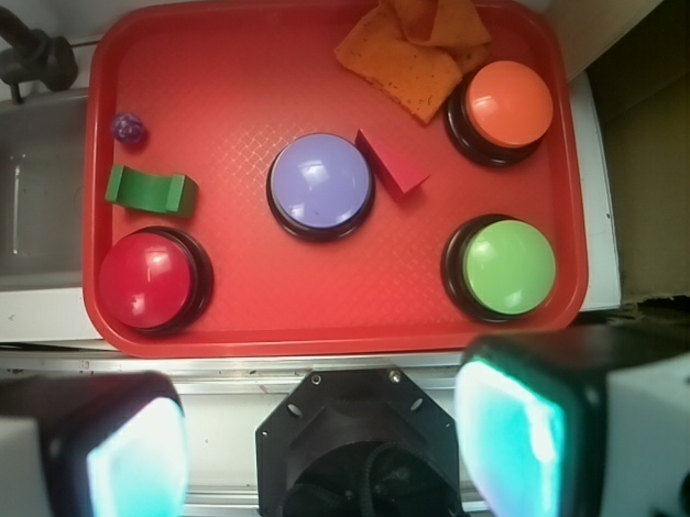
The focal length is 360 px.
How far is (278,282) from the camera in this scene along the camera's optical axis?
29.0 cm

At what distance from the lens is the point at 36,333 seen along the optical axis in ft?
0.930

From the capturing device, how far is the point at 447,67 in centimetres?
29.6

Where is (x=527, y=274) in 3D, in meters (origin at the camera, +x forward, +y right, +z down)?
(0.272, 0.136, 0.012)

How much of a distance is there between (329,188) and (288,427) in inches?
7.07

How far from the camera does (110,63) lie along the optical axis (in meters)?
0.284

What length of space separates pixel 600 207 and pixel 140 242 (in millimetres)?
390

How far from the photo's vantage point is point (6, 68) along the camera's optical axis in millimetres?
267

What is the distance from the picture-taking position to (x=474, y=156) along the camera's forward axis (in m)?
0.303

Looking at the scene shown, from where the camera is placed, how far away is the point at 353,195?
273 millimetres

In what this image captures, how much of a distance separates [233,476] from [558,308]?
0.984ft

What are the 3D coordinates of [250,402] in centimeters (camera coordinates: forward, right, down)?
(28.7, -7.7, 11.7)

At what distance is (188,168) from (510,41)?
0.993ft

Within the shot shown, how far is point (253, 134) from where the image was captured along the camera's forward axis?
29.7 centimetres

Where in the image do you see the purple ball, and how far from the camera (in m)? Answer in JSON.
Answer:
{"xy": [128, 127], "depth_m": 0.273}
